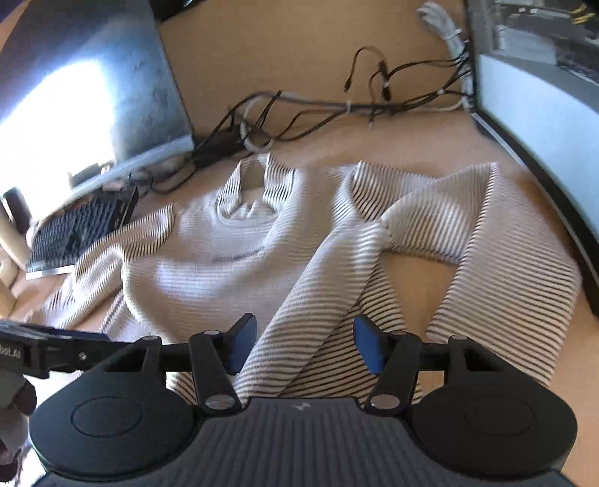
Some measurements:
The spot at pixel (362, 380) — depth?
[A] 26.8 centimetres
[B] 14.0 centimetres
[B]
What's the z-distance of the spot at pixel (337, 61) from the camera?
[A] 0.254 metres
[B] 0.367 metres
[B]
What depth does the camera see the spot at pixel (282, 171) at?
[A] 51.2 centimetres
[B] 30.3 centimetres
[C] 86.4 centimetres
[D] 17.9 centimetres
[B]
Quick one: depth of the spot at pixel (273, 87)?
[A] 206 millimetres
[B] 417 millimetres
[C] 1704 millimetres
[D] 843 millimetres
[B]
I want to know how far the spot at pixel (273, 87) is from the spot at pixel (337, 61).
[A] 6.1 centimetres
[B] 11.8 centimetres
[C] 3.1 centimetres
[B]
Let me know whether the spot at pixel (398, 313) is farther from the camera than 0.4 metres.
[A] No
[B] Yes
[A]
